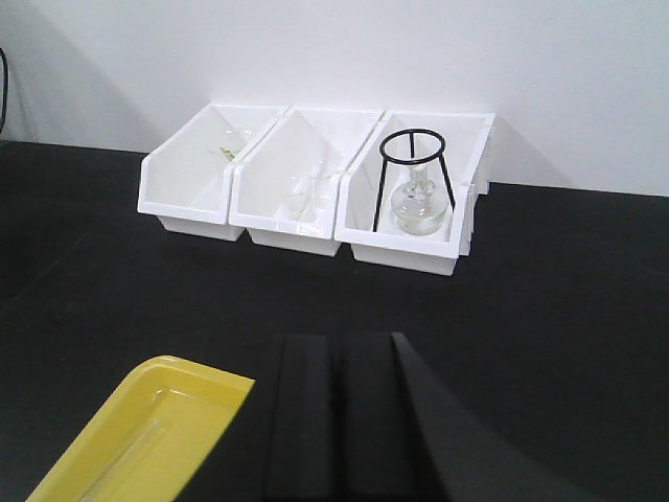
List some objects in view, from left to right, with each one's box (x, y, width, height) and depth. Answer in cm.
yellow plastic tray: [27, 357, 226, 145], 54.1 cm
white plastic bin: [138, 104, 149, 137], 83.5 cm
white plastic bin: [230, 108, 153, 148], 80.3 cm
white plastic bin: [336, 111, 158, 164], 72.9 cm
clear glass flask: [391, 164, 58, 72], 68.9 cm

